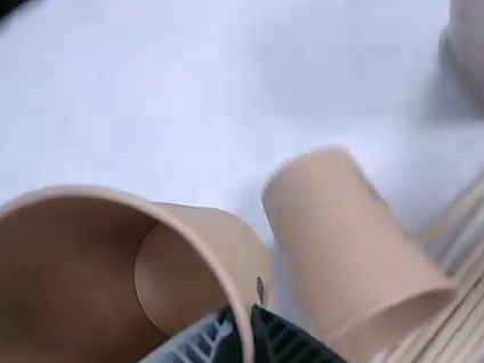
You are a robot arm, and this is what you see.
(1) The brown paper cup at pixel x=369, y=288 less wide than 1 in? True or false?
Solution: False
(2) What length does the brown paper cup at pixel x=369, y=288 have?
Solution: 4.2 in
(3) Tell me the distance from the camera to the brown paper cup at pixel x=369, y=288.
Solution: 8.4 in
